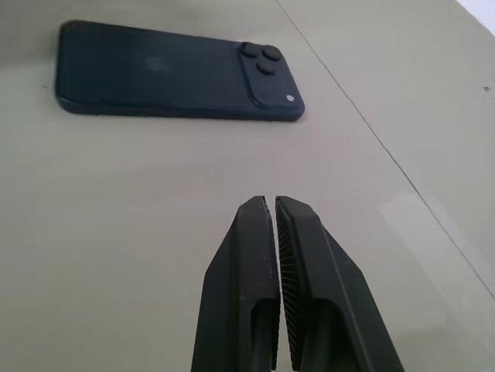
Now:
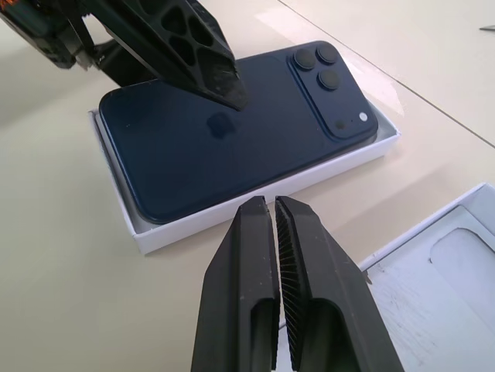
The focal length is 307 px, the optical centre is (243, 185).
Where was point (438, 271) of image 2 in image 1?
out of view
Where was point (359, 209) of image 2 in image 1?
out of view
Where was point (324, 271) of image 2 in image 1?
on the gripper
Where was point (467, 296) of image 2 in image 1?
out of view
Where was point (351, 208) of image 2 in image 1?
out of view
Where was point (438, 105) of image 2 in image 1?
out of view
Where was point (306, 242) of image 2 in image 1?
on the gripper
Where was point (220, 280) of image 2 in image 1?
on the gripper
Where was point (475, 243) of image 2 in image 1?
out of view
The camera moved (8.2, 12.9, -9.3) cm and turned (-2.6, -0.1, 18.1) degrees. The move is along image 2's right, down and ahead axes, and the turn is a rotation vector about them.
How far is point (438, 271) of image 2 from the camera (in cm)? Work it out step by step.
Match in image 1: out of view, so can't triangulate
Estimated depth ≈ 17.6 cm
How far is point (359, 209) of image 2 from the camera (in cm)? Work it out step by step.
Match in image 1: out of view, so can't triangulate
Estimated depth ≈ 19.6 cm
